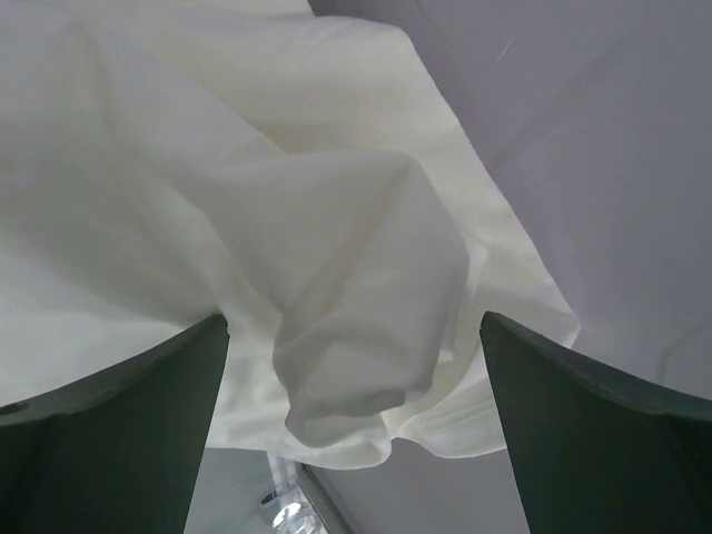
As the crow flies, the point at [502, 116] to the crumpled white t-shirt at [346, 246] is 9 cm.
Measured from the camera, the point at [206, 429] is 13 cm away.
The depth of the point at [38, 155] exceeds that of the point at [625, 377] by 3 cm.
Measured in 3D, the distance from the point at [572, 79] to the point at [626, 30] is 2 cm.
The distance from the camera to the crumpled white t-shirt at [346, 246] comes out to 12 cm.
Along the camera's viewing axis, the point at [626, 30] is 12 cm out.
